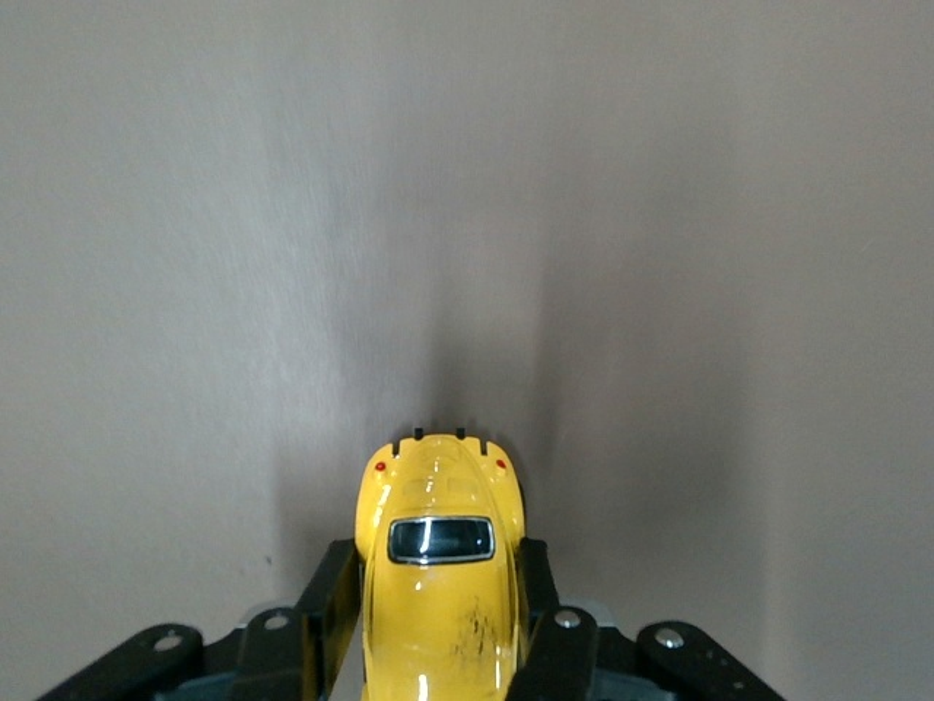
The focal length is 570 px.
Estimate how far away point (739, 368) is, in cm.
17.5
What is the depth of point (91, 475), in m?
0.16
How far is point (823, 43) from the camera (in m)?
0.17
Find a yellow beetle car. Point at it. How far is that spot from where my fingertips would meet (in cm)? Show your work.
Where the fingertips would meet: pixel (436, 570), depth ≈ 16.4 cm
Yellow beetle car: pixel (440, 532), depth ≈ 13.9 cm
Ahead = object depth − fingertip depth = 13.9 − 16.4 = -2.5 cm
Right of the fingertips ≈ 0.3 cm
Down from the fingertips ≈ -1.9 cm
Total distance = √(ahead² + right² + down²) = √((-2.5)² + 0.3² + (-1.9)²) = 3.2 cm
